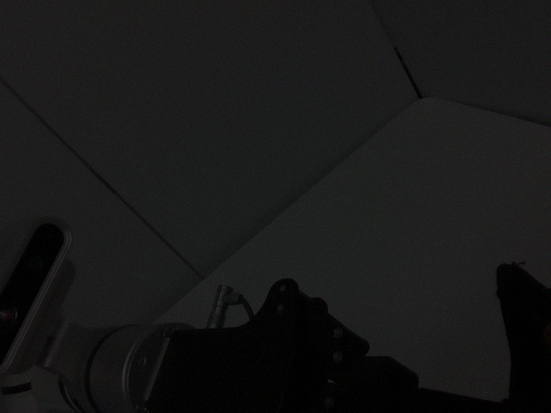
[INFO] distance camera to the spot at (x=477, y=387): 38.7 cm.
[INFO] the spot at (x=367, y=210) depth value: 61.4 cm.
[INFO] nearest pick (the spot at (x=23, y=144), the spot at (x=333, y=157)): The spot at (x=23, y=144).
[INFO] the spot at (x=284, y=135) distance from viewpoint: 69.5 cm.
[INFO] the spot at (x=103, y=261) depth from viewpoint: 66.5 cm.
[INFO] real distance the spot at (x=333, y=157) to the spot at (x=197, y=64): 23.1 cm.
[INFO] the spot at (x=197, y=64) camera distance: 61.7 cm.
